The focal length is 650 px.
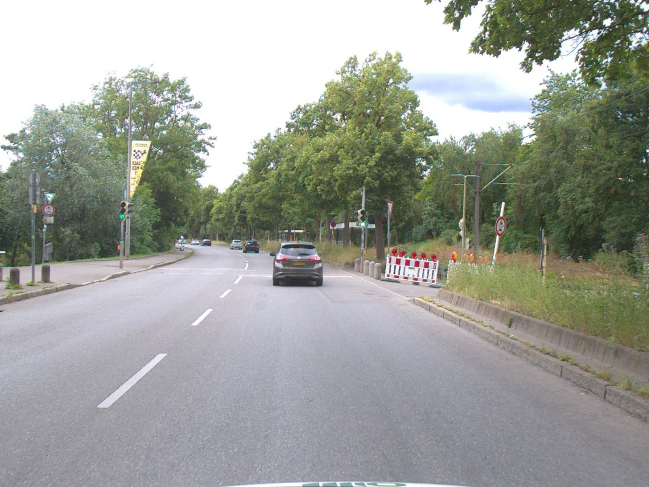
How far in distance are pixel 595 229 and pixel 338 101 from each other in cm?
1925

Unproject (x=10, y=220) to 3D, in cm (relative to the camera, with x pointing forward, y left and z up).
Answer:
(4629, 2227, 156)

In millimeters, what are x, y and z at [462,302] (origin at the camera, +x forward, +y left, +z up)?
(14173, -2979, -1220)

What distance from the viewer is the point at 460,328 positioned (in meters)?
11.9

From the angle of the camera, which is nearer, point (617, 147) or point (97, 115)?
point (617, 147)

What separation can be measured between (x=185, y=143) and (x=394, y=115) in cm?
3122

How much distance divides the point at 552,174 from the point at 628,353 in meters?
41.4

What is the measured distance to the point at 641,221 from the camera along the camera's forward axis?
3970 centimetres

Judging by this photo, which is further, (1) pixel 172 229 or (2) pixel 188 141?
(1) pixel 172 229

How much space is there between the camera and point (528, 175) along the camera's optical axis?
49.2 metres

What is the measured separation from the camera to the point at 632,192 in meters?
38.0

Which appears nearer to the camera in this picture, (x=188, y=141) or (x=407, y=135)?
(x=407, y=135)

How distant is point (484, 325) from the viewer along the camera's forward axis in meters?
11.4

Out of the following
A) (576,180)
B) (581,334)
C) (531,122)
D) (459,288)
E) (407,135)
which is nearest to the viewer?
(581,334)

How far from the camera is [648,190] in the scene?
37.6 metres

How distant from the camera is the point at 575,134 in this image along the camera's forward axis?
46153 mm

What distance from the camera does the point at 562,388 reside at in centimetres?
701

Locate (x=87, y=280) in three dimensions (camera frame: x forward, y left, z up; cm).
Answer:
(2350, 855, -127)

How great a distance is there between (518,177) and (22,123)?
1419 inches

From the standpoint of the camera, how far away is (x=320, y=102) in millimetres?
46278

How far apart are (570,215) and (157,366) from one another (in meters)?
42.4

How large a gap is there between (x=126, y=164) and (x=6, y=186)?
8.45 metres

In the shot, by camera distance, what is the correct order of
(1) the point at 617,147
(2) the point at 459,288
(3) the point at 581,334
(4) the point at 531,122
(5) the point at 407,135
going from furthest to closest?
1. (4) the point at 531,122
2. (1) the point at 617,147
3. (5) the point at 407,135
4. (2) the point at 459,288
5. (3) the point at 581,334
